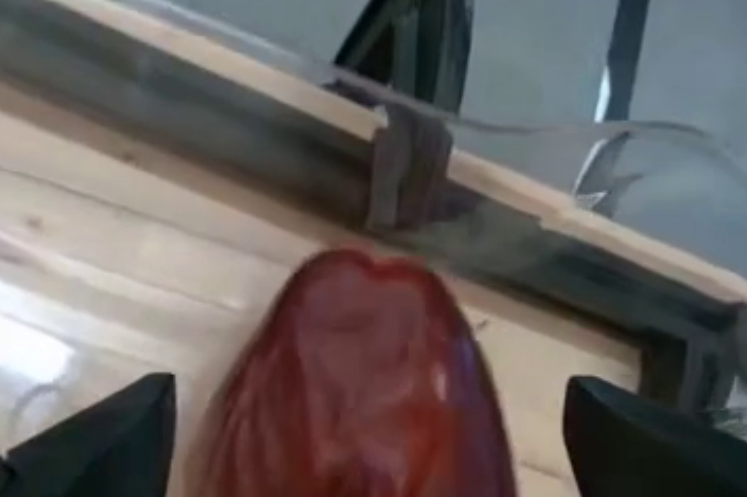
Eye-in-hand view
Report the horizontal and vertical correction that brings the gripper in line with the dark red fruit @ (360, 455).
Left by 0.0 centimeters, down by 2.2 centimeters

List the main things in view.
glossy red object, pale wooden surface, raised edge, gripper fingers

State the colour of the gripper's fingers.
The gripper's fingers are black.

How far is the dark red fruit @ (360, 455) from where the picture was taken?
About 13.4 centimeters

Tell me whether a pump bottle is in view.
No, there isn't one.

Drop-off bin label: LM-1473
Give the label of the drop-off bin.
LM-1473

